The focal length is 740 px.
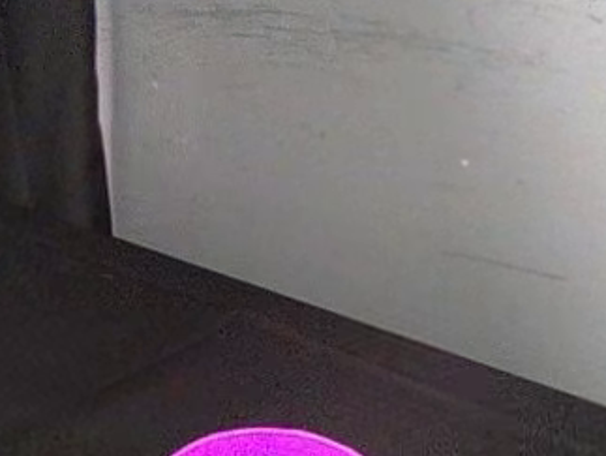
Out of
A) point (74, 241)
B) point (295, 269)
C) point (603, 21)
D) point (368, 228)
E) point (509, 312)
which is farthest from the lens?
point (295, 269)

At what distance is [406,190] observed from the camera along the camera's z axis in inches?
29.93

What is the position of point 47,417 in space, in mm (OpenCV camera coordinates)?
(-124, 92, 344)

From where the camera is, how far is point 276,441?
0.501 feet

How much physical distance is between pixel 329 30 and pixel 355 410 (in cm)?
49.4

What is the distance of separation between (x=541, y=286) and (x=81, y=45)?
1.960ft

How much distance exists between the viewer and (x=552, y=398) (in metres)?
0.39

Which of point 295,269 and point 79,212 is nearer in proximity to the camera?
point 295,269

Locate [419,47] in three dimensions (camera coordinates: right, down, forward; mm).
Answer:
(106, -167, 720)

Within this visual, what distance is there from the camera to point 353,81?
765mm

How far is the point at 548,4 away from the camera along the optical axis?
651 mm

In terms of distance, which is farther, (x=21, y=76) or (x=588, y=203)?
(x=21, y=76)

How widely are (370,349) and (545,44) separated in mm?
362

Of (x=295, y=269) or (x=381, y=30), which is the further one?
(x=295, y=269)

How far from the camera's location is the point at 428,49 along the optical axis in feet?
2.35

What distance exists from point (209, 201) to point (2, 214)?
1.080 feet

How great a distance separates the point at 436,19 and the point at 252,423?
47.5 centimetres

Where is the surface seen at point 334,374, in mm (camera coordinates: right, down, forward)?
(17, 79, 399)

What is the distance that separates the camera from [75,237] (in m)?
0.57

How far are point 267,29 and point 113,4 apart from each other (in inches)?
9.52

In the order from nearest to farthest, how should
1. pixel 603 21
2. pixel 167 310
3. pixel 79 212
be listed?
1. pixel 167 310
2. pixel 603 21
3. pixel 79 212

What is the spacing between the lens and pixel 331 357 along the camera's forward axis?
16.28 inches

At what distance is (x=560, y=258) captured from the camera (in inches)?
27.25
